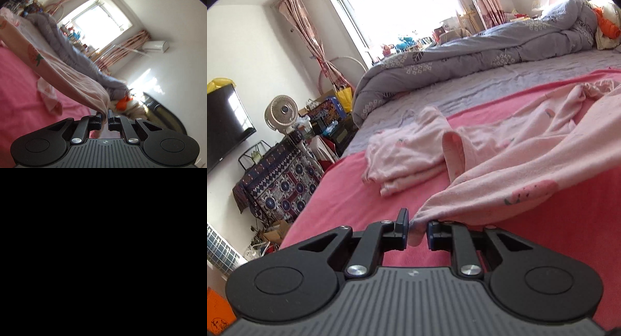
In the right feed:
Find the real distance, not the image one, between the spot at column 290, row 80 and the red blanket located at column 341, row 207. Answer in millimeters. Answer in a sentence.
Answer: The red blanket located at column 341, row 207 lies at a distance from the spot at column 290, row 80 of about 2295 millimeters.
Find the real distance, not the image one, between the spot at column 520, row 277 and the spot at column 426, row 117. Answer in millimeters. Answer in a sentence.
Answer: The spot at column 426, row 117 lies at a distance from the spot at column 520, row 277 of about 423 millimeters.
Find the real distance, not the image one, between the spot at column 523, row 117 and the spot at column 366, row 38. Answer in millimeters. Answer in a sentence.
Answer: The spot at column 366, row 38 lies at a distance from the spot at column 523, row 117 of about 3154 millimeters.
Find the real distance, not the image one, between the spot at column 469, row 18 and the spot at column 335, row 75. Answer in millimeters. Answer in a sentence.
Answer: The spot at column 335, row 75 lies at a distance from the spot at column 469, row 18 of about 1851 millimeters.
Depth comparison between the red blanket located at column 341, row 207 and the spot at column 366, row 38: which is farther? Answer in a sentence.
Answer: In terms of distance to the camera, between the red blanket located at column 341, row 207 and the spot at column 366, row 38 the larger belongs to the spot at column 366, row 38.
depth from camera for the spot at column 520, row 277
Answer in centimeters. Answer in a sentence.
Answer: From the viewpoint of this photo, the spot at column 520, row 277 is 5 centimeters away.
